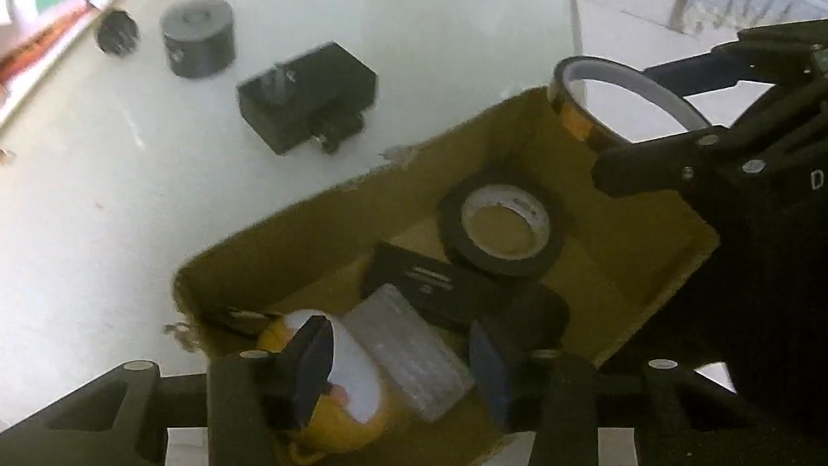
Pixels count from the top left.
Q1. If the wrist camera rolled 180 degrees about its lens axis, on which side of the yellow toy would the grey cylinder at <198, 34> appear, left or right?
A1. right

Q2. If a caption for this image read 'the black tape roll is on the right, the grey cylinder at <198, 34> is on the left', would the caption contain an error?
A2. no

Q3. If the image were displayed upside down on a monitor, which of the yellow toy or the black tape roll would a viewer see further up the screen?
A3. the yellow toy

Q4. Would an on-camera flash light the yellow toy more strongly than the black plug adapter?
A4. yes

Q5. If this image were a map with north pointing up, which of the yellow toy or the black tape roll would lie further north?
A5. the black tape roll

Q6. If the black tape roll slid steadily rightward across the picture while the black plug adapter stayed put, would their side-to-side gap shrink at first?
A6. no

